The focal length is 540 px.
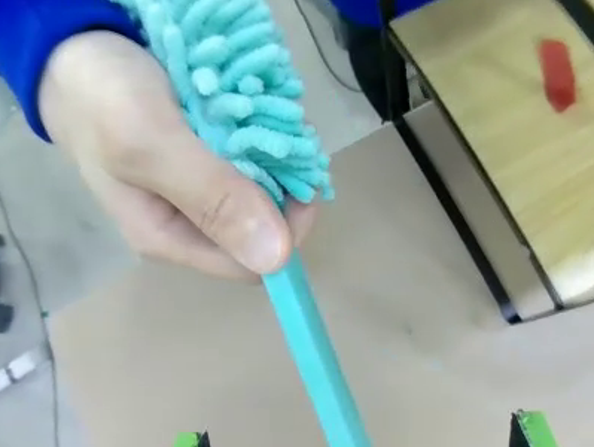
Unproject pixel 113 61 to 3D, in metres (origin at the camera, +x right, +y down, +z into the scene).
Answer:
(-0.058, -0.051, 0.159)

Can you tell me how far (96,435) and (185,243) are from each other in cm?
38.9

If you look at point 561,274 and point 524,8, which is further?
point 524,8

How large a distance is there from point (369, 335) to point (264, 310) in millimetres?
94

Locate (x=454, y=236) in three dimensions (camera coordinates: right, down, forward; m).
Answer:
(0.133, 0.009, 0.445)

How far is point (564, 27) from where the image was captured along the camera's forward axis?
0.983ft

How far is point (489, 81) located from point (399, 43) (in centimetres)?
6.1

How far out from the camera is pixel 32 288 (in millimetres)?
1589

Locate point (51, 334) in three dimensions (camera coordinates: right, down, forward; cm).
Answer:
(-25.2, 10.8, 50.7)

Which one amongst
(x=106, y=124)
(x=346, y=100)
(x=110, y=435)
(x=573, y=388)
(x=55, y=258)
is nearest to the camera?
(x=106, y=124)

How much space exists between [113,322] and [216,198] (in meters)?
0.391

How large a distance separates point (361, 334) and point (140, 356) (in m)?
0.205

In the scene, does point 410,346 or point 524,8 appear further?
point 410,346

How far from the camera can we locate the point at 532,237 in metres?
0.276

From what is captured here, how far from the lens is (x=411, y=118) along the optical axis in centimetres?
47.8

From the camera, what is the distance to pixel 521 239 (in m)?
0.282

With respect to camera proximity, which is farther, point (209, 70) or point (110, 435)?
point (110, 435)

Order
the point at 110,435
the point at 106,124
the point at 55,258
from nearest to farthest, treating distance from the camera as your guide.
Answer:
the point at 106,124
the point at 110,435
the point at 55,258

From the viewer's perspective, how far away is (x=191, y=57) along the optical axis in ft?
0.546

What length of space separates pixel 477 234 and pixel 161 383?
0.310m

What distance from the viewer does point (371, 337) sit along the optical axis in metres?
0.440

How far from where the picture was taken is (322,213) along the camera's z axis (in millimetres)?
474

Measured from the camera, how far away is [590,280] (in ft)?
0.864
